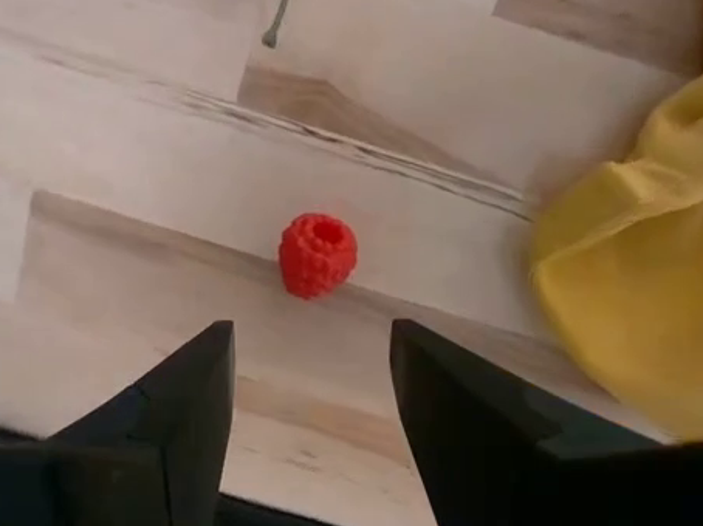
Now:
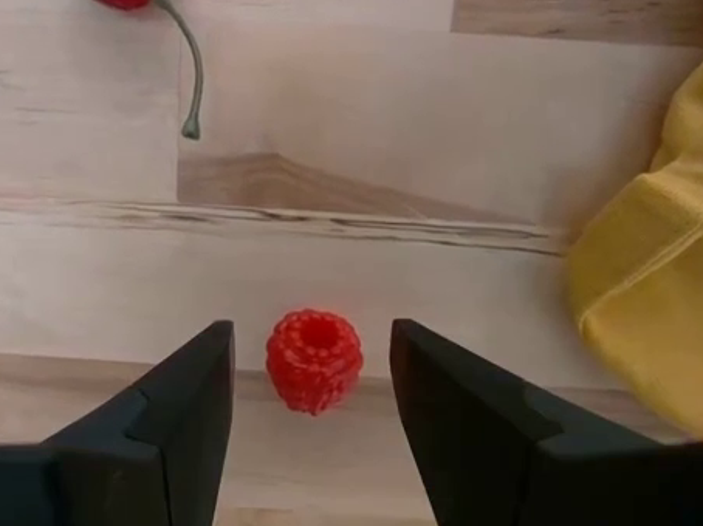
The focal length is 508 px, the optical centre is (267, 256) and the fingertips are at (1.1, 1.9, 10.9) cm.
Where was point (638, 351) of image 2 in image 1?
[572, 307]
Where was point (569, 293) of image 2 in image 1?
[528, 252]
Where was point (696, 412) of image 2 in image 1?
[606, 363]
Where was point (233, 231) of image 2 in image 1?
[275, 137]
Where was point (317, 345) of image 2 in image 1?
[324, 239]
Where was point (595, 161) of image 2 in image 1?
[578, 150]
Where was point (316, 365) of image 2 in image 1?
[321, 254]
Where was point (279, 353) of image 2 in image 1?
[292, 239]
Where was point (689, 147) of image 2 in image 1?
[653, 151]
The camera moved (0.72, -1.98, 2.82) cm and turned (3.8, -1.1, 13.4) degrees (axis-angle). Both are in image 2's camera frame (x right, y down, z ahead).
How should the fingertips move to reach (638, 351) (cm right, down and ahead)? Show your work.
In image 1: (572, 307)
Lens distortion: small
With the camera's turn undone = (572, 307) rotated by (-3.8, 1.1, -13.4) degrees = (594, 267)
Disparity in y = 267 - 351 = -84 px
Pixels from centre = 267 - 256 = 11 px
Depth = (focal length * move down - pixels from centre * move ahead) / disparity = (508 * (-1.98) - 11 * 2.82) / (-84) = (-1005.84 - 31.02) / (-84) = -1036.86 / (-84) = 12.3 cm
Right of the camera: about 9.1 cm
Down from the camera: about 2.4 cm
Offset = (right, down, depth) - fingertips = (9.1, 2.4, 12.3) - (1.1, 1.9, 10.9) = (8.0, 0.5, 1.4) cm
Between the fingers? no
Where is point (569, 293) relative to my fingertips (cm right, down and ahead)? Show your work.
In image 1: (528, 252)
Lens distortion: small
With the camera's turn undone = (528, 252) rotated by (-3.8, 1.1, -13.4) degrees = (536, 223)
Disparity in y = 223 - 293 = -70 px
Pixels from centre = 223 - 256 = -33 px
Depth = (focal length * move down - pixels from centre * move ahead) / disparity = (508 * (-1.98) - (-33) * 2.82) / (-70) = (-1005.84 - (-93.06)) / (-70) = -912.78 / (-70) = 13.0 cm
Right of the camera = (x - centre x) * depth / focal length = (569 - 267) * 13.0 / 508 = 7.7 cm
Down from the camera = (y - centre y) * depth / focal length = (293 - 256) * 13.0 / 508 = 0.9 cm
Offset = (right, down, depth) - fingertips = (7.7, 0.9, 13.0) - (1.1, 1.9, 10.9) = (6.6, -1.0, 2.1) cm
Between the fingers? no
